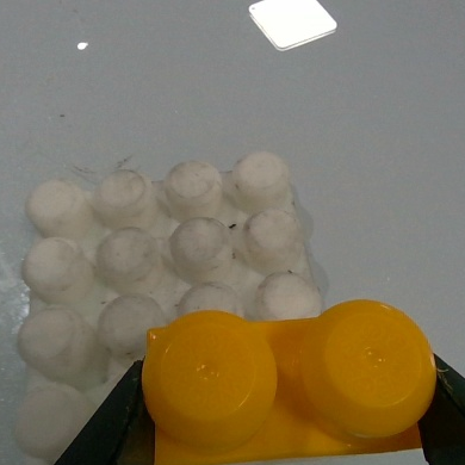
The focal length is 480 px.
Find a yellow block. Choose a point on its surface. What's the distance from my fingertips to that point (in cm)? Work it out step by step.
Where the fingertips would meet: pixel (269, 355), depth ≈ 10.2 cm
Yellow block: pixel (240, 390), depth ≈ 8.3 cm
Ahead = object depth - fingertip depth = 8.3 - 10.2 = -1.9 cm
Right of the fingertips ≈ -0.7 cm
Down from the fingertips ≈ 0.2 cm
Straight-line distance = √(ahead² + right² + down²) = √((-1.9)² + (-0.7)² + 0.2²) = 2.0 cm
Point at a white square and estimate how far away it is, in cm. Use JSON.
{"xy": [290, 18], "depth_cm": 31.6}
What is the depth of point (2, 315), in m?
0.220
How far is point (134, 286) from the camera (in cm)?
18.3
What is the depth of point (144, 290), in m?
0.183
